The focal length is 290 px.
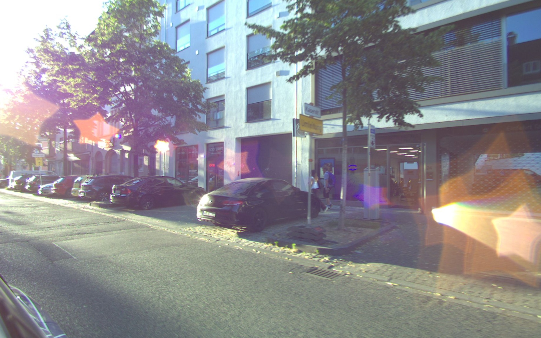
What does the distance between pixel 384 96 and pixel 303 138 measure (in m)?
6.93

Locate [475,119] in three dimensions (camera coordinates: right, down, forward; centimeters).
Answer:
(669, -158, 954)

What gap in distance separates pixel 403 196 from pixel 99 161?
30.5m

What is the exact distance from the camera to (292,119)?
1435cm

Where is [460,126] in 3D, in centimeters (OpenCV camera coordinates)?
(685, -148, 1053)

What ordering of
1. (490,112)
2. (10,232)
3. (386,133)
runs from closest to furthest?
(10,232) → (490,112) → (386,133)

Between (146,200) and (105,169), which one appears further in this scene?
(105,169)

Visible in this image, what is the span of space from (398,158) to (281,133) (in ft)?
62.9

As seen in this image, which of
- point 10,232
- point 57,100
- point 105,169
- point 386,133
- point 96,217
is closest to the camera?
point 10,232

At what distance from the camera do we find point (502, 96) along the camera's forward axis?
912 cm

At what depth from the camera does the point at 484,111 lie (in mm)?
9393

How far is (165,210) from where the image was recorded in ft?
40.2

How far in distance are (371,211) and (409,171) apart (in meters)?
20.6

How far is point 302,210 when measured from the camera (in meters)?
9.29

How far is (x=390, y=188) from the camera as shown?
11549 millimetres

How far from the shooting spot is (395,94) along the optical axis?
23.4 feet

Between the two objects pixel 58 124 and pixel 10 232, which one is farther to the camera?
pixel 58 124

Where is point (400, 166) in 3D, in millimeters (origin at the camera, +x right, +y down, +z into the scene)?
(13142, -193, 29352)

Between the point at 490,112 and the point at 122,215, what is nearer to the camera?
the point at 490,112

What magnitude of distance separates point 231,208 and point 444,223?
6.29 metres

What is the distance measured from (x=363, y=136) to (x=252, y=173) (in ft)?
22.6

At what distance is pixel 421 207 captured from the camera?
12.0 metres

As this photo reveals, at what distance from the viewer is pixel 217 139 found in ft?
59.1
